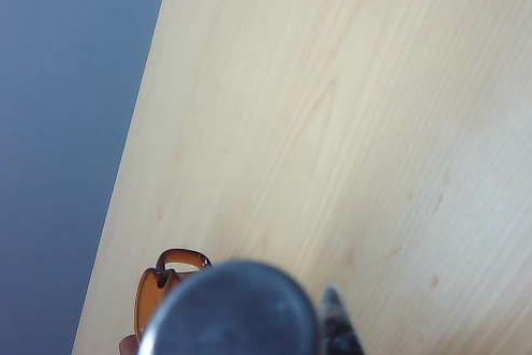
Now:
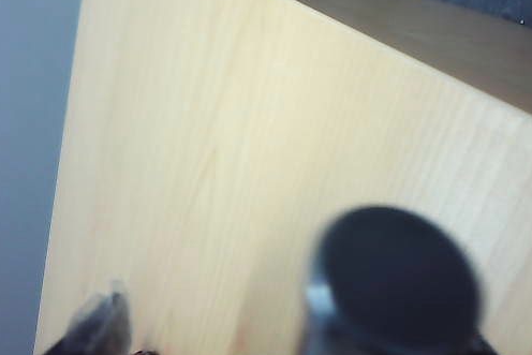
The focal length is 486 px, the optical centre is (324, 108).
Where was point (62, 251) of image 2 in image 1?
[137, 177]
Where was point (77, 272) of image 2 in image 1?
[154, 196]
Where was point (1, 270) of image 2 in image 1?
[50, 200]
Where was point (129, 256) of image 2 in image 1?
[219, 180]
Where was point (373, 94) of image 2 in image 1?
out of view
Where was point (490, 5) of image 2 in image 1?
out of view
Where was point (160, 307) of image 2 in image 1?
[254, 226]
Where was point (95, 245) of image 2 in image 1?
[179, 170]
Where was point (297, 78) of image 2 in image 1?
[447, 9]
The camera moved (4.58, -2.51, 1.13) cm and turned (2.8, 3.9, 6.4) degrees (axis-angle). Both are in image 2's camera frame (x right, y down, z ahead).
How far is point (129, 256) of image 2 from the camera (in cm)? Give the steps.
In image 1: (219, 180)
Lens distortion: small
With the camera's turn undone = (219, 180) rotated by (-2.8, -3.9, -6.4) degrees = (193, 219)
Shift in x = 193 − 129 = 64 px
Pixels from centre = 193 − 324 = -131 px
Depth = (focal length × move right − pixels from centre × move ahead) ÷ shift = (486 × 4.58 − (-131) × 1.13) ÷ 64 = (2225.88 − (-148.03)) ÷ 64 = 2373.91 ÷ 64 = 37.1 cm
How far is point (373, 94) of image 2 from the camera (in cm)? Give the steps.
In image 1: out of view, so can't triangulate
Estimated depth ≈ 17.0 cm
